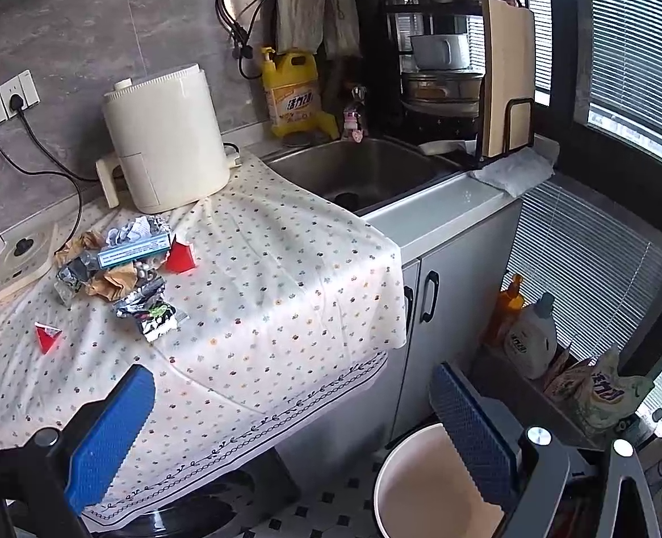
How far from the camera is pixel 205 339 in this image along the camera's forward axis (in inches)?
14.54

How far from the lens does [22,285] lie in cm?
45.4

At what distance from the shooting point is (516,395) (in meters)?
0.897

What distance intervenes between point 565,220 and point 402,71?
0.545 m

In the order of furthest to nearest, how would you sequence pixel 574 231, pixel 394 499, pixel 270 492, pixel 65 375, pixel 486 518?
pixel 270 492, pixel 574 231, pixel 394 499, pixel 486 518, pixel 65 375

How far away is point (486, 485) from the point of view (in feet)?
0.230

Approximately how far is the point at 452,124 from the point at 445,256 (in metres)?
0.315

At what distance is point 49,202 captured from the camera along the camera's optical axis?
2.056ft

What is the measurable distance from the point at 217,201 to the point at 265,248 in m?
0.199

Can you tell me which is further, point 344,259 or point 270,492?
point 270,492

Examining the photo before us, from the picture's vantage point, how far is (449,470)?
0.566 meters

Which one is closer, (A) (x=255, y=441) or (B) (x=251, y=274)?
(B) (x=251, y=274)

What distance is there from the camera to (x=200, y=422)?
41.0cm

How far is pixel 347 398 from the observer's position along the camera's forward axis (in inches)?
23.90

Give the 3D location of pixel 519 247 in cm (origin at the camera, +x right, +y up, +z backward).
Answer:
(52.8, 5.7, -87.1)

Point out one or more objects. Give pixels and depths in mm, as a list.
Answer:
- desk (291, 284): 427 mm
- sink (365, 170): 836 mm

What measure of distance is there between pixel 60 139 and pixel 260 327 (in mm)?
667

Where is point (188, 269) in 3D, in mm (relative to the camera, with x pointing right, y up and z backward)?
(-201, -1, -467)
